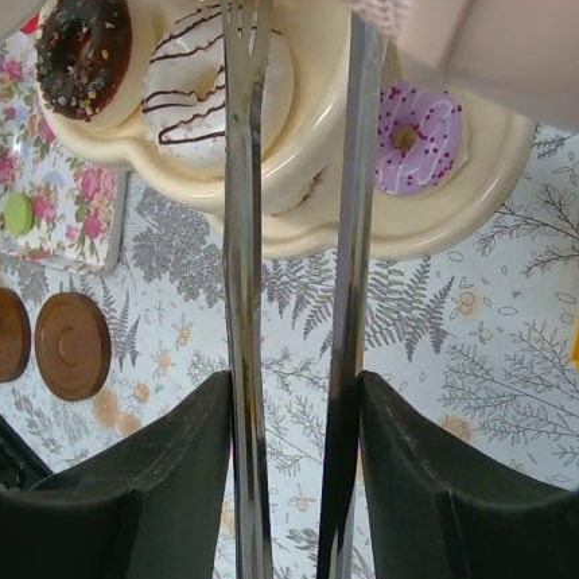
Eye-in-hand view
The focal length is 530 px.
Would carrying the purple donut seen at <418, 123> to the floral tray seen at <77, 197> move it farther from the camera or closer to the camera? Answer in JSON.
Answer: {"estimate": "farther"}
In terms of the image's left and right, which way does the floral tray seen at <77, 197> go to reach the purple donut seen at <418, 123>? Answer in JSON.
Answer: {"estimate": "right"}
